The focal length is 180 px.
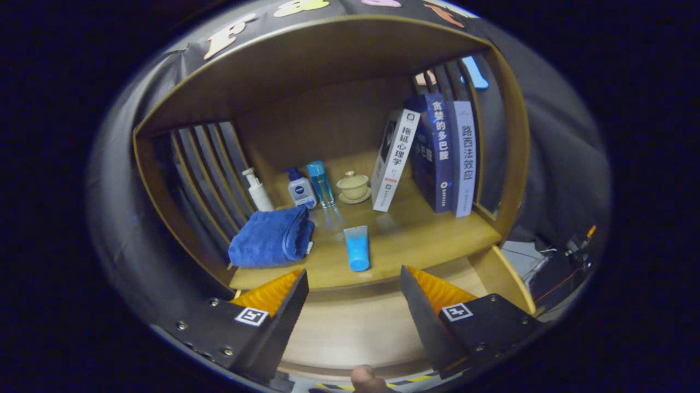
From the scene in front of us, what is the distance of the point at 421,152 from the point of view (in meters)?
0.35

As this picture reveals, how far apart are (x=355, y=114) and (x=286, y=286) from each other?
0.46m

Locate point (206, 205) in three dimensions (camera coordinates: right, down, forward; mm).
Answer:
(-292, 4, 268)

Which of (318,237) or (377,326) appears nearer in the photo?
(377,326)

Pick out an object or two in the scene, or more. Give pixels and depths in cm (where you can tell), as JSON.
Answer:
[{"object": "clear blue bottle", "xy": [321, 183]}, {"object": "saucer", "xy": [352, 201], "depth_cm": 44.3}, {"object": "blue tube", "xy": [356, 248], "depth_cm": 27.6}, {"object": "white pump bottle", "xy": [257, 191], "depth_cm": 41.2}, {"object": "folded blue towel", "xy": [270, 237], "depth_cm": 29.1}, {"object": "wooden countertop", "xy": [432, 237], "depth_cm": 29.2}]

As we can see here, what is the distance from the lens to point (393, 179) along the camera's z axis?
0.35 meters

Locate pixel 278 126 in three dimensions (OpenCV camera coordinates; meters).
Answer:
(-0.207, -0.243, 0.419)

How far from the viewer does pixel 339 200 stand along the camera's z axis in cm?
49.0

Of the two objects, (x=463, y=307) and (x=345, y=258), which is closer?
(x=463, y=307)

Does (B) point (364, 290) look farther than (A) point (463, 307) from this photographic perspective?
Yes

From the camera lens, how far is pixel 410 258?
264 mm

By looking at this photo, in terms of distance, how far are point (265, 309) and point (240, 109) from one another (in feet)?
1.58

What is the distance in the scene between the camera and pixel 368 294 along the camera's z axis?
0.33m

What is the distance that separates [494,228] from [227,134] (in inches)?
26.36

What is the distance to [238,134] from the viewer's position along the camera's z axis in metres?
0.41

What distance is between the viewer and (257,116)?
0.39 metres

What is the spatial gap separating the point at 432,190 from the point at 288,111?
42.5 cm

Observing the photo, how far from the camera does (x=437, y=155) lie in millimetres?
271
